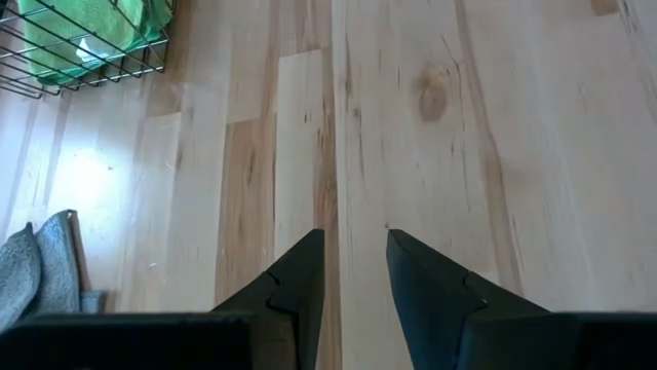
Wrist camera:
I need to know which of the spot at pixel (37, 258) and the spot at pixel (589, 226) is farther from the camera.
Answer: spot at pixel (37, 258)
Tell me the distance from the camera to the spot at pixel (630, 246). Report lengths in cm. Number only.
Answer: 16.2
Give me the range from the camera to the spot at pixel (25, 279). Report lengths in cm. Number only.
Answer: 26.0
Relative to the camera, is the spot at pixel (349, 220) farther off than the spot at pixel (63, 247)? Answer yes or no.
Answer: no
